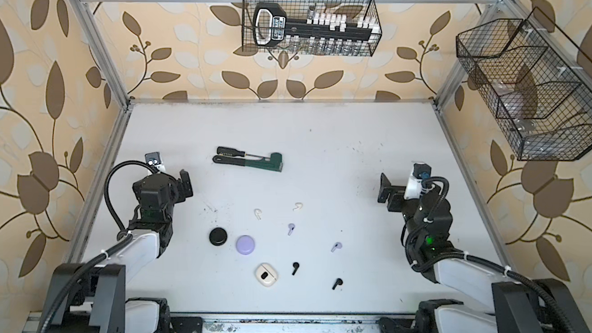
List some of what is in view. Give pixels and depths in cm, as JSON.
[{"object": "socket set rail in basket", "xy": [319, 31], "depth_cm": 84.6}]
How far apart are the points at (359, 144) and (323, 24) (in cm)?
44.3
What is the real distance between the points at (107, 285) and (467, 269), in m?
0.564
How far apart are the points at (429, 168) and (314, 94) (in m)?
0.573
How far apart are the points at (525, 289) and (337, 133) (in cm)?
72.0
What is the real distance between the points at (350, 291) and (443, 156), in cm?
55.7
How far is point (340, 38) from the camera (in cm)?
86.7
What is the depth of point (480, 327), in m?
0.532
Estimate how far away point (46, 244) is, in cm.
84.6
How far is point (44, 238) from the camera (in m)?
0.839
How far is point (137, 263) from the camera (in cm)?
56.0
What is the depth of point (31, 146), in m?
0.793
